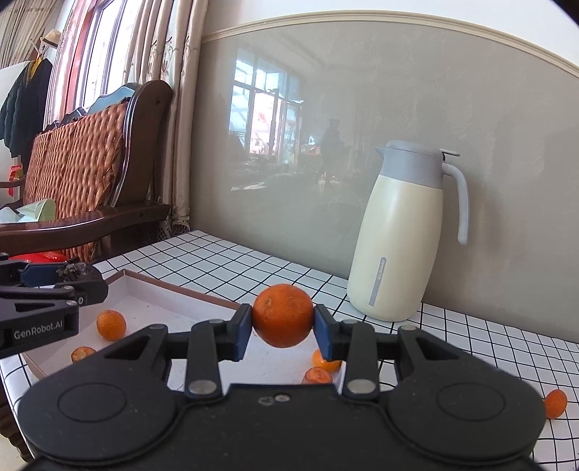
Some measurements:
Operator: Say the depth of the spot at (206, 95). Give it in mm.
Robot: 637 mm
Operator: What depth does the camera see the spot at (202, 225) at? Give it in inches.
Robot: 29 in
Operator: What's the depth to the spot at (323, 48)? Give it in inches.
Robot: 18 in
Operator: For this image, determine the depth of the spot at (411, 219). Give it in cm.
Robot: 35 cm
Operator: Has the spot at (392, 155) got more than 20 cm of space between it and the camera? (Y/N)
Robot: Y
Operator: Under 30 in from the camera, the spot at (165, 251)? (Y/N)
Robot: Y
